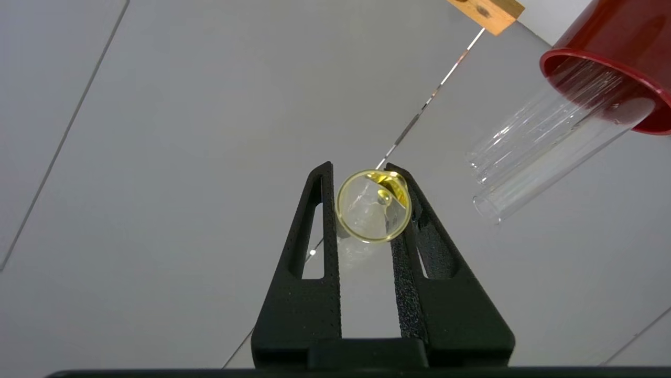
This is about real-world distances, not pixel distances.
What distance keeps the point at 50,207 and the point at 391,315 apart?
1.796 ft

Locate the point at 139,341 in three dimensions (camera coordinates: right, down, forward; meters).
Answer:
(-0.320, 0.257, 0.556)

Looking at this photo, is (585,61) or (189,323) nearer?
(585,61)

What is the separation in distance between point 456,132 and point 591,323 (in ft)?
1.05

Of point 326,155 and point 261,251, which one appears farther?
point 261,251

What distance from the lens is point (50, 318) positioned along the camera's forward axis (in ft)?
1.87

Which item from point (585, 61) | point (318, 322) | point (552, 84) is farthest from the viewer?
point (552, 84)

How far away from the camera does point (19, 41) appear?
46.5 centimetres

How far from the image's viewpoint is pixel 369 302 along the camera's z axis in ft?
1.61

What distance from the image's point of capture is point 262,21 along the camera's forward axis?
0.43m

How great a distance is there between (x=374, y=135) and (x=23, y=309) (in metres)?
0.66

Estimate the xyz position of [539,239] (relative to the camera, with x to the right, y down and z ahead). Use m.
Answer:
(0.272, 0.069, 0.440)

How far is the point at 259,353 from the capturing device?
0.220ft

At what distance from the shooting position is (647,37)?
6.43 inches

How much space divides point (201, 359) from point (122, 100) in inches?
16.44

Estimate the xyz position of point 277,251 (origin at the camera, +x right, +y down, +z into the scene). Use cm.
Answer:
(-7.9, 9.4, 49.2)

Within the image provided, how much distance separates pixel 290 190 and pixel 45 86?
1.244 ft

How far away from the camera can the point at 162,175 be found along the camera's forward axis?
0.49 m

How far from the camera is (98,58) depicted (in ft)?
1.51

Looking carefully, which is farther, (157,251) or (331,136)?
(157,251)

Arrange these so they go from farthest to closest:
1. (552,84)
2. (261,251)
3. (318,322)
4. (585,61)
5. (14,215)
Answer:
(14,215) > (261,251) > (552,84) > (585,61) > (318,322)

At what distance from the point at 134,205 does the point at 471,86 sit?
1.627 feet

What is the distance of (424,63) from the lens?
16.23 inches
